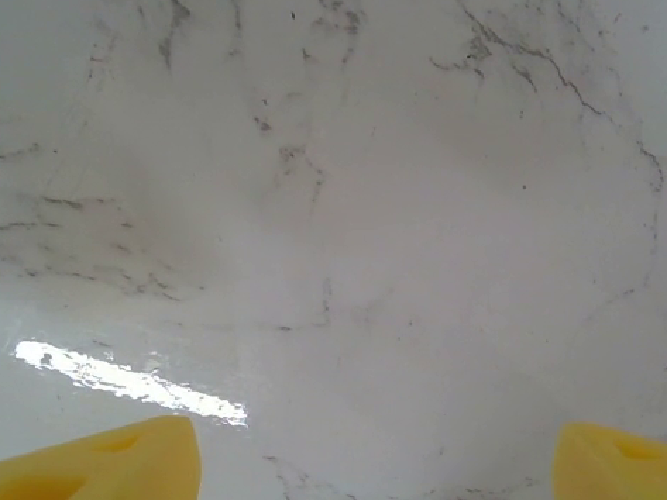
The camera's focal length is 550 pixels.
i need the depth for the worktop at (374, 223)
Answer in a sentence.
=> Along the camera's viewing axis, the worktop at (374, 223) is 12.8cm out.
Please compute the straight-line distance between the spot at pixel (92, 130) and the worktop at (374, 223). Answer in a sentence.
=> The segment joining the spot at pixel (92, 130) and the worktop at (374, 223) has a length of 6.0cm.
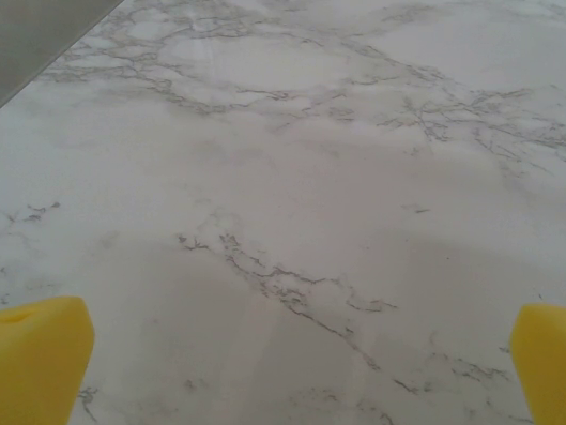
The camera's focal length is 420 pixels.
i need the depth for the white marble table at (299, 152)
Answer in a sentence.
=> Along the camera's viewing axis, the white marble table at (299, 152) is 21.6cm out.
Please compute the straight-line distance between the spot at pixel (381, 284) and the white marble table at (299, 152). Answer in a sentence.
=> The segment joining the spot at pixel (381, 284) and the white marble table at (299, 152) has a length of 8.1cm.
